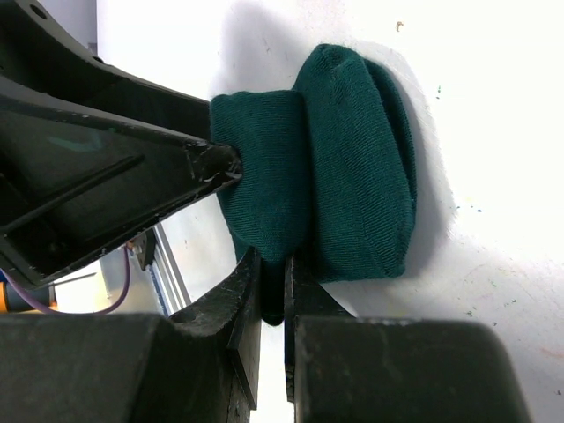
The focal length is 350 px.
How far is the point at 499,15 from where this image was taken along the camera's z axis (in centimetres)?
8.3

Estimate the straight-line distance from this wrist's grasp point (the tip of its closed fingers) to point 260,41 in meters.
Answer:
0.102

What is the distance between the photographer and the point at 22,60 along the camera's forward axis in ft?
0.513

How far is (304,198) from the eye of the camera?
12.9 centimetres

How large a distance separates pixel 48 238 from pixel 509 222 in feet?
0.489

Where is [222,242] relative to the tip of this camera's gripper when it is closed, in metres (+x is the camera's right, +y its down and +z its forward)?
(-0.041, 0.004, 0.092)

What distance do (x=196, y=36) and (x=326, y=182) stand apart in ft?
0.548

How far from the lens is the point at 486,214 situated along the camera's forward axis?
9.3 cm

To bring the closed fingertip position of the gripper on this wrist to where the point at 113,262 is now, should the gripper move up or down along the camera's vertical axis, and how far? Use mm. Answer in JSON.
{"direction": "down", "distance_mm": 81}

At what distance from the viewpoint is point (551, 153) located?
0.079 metres

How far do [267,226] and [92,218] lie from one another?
2.54 inches

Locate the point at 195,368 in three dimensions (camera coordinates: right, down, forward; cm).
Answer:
(-1.2, 2.1, 4.6)

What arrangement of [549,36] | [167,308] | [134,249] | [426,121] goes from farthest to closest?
1. [134,249]
2. [167,308]
3. [426,121]
4. [549,36]

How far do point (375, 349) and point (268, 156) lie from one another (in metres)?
0.100

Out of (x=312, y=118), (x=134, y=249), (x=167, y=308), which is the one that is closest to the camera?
(x=312, y=118)

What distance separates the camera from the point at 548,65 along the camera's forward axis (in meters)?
0.077

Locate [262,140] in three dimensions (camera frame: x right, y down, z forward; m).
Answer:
(-0.010, -0.025, 0.125)

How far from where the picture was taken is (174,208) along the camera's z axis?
12.9 centimetres

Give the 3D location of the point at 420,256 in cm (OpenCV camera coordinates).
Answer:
(4.3, 1.5, 11.1)

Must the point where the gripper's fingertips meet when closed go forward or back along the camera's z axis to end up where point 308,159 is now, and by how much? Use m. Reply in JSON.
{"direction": "back", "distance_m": 0.018}

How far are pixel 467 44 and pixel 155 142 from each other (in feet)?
0.324

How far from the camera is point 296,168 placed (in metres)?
0.128

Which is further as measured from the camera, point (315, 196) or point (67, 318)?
point (315, 196)

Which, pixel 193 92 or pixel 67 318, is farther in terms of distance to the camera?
pixel 193 92

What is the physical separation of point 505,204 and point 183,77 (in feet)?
0.773

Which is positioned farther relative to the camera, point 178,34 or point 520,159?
point 178,34

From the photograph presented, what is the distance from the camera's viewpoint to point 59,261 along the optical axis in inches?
4.93
